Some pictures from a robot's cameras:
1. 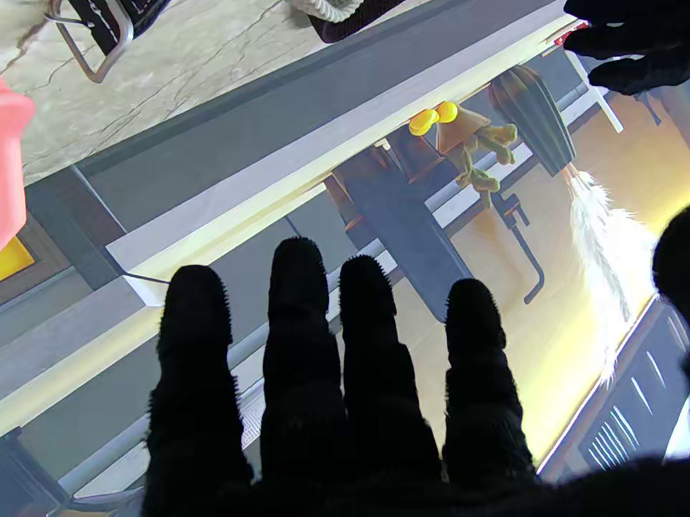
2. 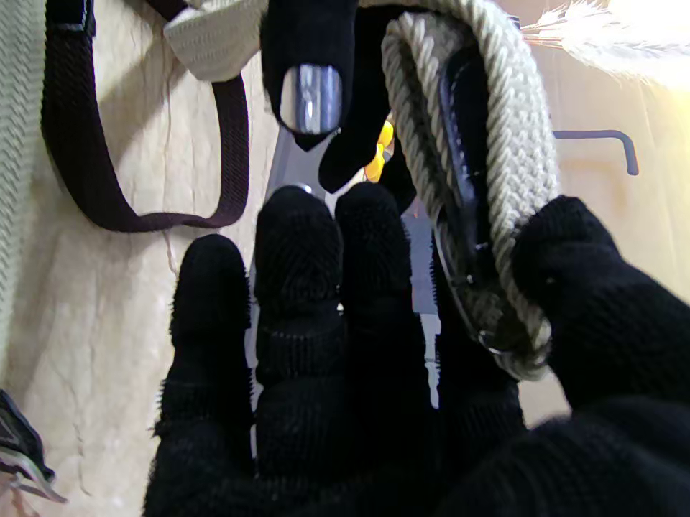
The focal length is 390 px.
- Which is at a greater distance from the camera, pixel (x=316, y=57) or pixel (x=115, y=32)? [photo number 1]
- Pixel (x=316, y=57)
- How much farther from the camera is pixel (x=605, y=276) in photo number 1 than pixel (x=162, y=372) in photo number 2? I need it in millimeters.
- 277 mm
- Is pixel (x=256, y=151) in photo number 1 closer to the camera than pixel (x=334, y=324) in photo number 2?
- No
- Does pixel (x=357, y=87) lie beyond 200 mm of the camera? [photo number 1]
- Yes
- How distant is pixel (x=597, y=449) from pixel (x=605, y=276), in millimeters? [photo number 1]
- ~274 mm
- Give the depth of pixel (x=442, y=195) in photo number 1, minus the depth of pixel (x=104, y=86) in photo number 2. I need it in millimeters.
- 272 mm
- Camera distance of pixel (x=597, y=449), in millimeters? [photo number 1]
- ~560 mm
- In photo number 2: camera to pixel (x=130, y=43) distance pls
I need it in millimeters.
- ~289 mm
